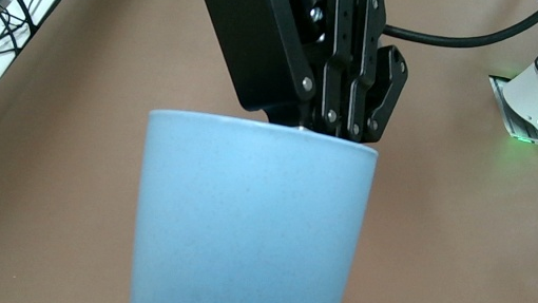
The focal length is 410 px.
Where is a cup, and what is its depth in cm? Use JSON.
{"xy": [251, 207], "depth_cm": 10.2}
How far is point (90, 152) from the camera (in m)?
0.597
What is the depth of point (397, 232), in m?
0.618
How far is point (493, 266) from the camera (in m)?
0.615
